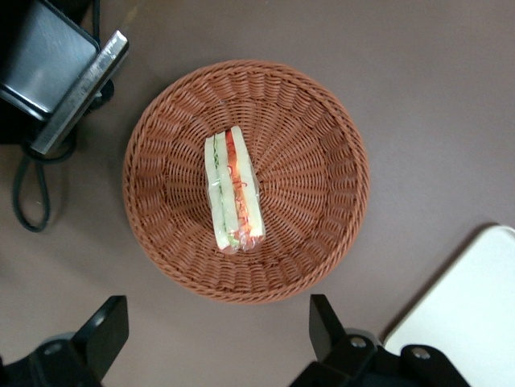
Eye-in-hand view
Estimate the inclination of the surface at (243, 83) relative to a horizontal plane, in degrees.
58°
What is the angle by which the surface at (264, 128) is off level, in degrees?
7°
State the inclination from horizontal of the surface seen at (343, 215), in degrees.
63°
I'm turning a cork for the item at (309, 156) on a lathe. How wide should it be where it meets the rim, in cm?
27.6 centimetres
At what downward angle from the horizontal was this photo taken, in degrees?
81°
